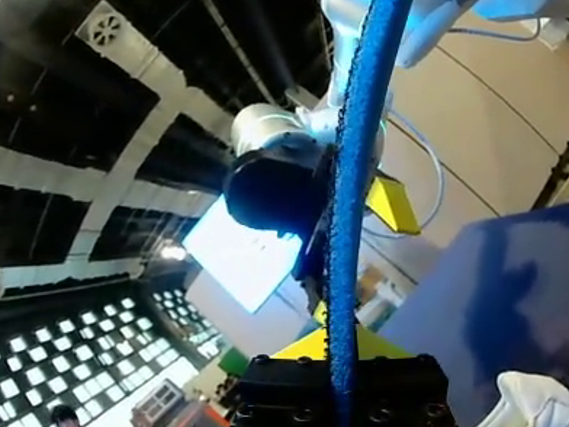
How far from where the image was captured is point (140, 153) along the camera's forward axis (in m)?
6.601

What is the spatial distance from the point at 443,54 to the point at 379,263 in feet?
5.788

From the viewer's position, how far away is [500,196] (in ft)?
6.297

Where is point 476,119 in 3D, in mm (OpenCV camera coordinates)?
(1456, -738, 1951)

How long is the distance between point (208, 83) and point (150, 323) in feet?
21.475

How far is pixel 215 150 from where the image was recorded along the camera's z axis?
26.528 feet

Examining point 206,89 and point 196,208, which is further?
point 196,208

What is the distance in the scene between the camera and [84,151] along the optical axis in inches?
225.96

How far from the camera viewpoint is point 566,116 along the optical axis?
5.579 ft

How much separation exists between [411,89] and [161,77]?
579.1cm

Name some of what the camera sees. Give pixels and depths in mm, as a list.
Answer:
- insole [369, 131]: 60 mm

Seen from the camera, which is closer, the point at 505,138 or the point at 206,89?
the point at 505,138

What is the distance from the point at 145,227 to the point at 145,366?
3.844 metres

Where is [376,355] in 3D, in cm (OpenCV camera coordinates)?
(2.8, 4.5, 8.7)

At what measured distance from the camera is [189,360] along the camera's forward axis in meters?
7.635

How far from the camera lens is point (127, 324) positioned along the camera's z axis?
7.450 m

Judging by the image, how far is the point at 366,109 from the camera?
59mm

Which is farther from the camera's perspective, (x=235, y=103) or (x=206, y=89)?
(x=235, y=103)
